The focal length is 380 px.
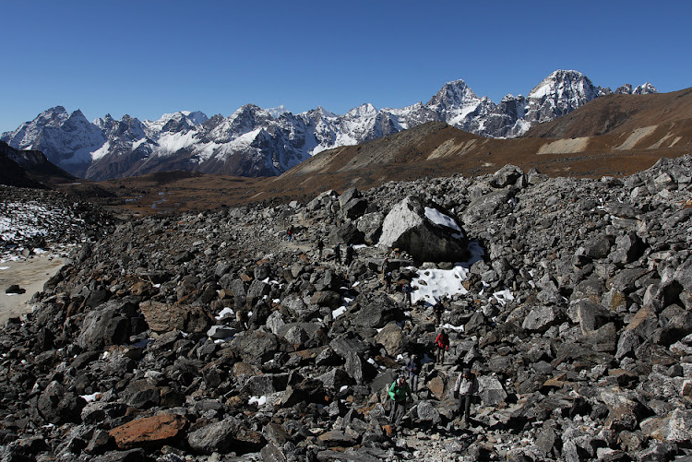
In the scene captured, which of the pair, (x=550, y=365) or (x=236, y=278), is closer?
(x=550, y=365)

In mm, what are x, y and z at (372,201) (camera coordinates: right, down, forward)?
(2252, -2508, 32436)

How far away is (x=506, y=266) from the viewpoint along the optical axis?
67.8ft

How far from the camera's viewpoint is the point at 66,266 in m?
33.1

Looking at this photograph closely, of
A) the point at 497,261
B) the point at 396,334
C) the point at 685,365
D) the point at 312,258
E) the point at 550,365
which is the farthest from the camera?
the point at 312,258

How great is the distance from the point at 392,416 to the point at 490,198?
2066cm

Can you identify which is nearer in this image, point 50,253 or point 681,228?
point 681,228

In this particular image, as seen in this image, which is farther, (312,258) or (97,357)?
(312,258)

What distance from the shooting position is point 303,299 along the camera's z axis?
20436 millimetres

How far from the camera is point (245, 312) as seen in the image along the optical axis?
20499 mm

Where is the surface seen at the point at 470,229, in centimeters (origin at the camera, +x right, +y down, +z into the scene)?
(876, -12, 2669)

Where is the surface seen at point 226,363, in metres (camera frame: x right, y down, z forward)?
(-4.94, 5.50, 15.73)

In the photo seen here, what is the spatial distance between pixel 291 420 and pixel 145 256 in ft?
74.6

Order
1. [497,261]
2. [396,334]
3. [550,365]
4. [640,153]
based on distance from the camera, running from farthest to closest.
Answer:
[640,153]
[497,261]
[396,334]
[550,365]

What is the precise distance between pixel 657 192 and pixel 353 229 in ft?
57.8

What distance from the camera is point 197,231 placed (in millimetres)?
33193

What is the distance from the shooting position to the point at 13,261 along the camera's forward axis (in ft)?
135

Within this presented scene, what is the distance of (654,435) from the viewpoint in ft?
28.1

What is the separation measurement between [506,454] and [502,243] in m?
15.9

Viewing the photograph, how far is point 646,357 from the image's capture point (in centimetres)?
1187

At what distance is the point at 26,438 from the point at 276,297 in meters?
12.1

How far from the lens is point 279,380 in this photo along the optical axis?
13.7m

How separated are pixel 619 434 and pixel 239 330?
15381 millimetres
